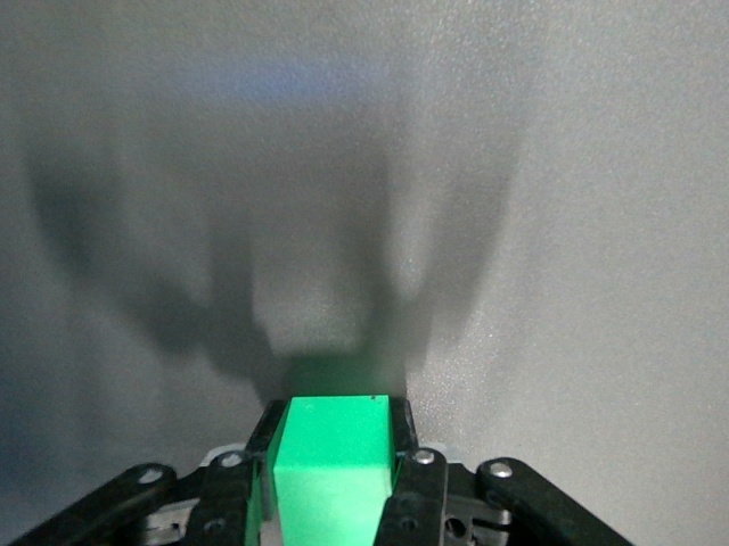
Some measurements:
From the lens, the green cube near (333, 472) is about 0.124 meters away.
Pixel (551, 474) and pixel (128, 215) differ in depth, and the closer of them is pixel (128, 215).
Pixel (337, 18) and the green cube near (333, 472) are 0.122 meters apart.
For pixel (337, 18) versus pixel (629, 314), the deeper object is pixel (629, 314).
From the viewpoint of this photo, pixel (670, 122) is 0.124 meters away.
